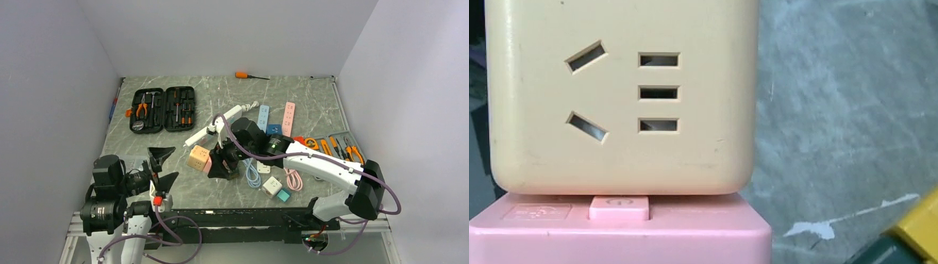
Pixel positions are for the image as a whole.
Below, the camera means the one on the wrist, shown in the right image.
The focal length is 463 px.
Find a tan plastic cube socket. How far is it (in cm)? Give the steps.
Pixel: (618, 73)
Endpoints: (488, 64), (755, 64)
Size in pixels = 755 − 488 = 267 px
True size ≈ 5.2 cm
Depth = focal length × true size ÷ size in pixels = 463 × 5.2 ÷ 267 = 9.0 cm
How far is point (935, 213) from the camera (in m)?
0.233
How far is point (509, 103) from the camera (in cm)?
9.0
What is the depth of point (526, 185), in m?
0.093
